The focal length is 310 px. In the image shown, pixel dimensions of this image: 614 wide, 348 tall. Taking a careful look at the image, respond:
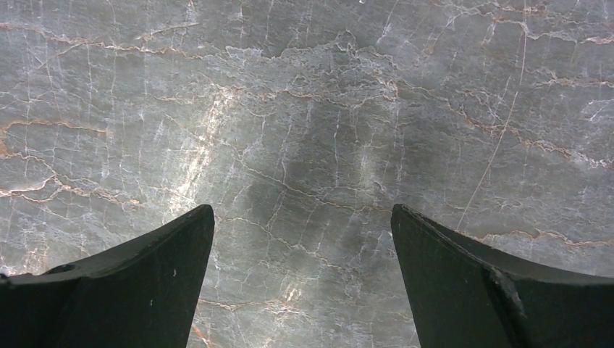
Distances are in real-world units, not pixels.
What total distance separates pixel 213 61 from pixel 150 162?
6.9 centimetres

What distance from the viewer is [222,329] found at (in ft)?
0.643

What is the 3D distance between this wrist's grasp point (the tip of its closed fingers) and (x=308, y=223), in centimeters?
3.6

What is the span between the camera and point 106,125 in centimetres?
18.1

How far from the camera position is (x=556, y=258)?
7.07 inches

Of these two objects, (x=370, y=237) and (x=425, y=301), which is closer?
(x=425, y=301)

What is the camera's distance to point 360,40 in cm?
16.8

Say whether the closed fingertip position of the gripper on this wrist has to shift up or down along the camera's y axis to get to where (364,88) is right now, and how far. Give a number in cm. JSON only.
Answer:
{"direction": "up", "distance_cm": 6.4}

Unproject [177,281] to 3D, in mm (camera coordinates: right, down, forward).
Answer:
(-44, 37, 107)

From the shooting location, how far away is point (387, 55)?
168 mm

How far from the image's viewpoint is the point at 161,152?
0.182 metres

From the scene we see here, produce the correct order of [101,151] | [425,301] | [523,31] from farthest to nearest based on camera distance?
[101,151] → [523,31] → [425,301]

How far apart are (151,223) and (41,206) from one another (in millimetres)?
70

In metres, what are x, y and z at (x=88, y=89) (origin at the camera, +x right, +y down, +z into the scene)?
(-0.125, -0.049, 0.179)

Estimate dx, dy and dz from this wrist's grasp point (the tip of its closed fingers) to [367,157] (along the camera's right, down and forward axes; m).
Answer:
(0.037, -0.027, 0.027)

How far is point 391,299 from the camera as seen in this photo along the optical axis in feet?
0.617

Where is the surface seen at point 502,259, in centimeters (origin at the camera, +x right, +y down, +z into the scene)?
(5.1, 2.2, 8.1)

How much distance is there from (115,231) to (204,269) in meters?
0.091

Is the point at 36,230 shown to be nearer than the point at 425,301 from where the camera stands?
No

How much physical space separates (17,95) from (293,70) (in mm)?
162

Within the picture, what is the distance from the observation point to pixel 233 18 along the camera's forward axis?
0.170 meters

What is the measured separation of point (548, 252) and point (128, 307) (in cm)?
21.2

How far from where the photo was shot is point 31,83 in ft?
0.590

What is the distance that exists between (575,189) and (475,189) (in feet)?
0.182

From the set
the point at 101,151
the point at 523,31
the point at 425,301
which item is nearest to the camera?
the point at 425,301

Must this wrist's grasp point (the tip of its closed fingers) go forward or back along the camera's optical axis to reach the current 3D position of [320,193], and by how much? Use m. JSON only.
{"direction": "forward", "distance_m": 0.031}
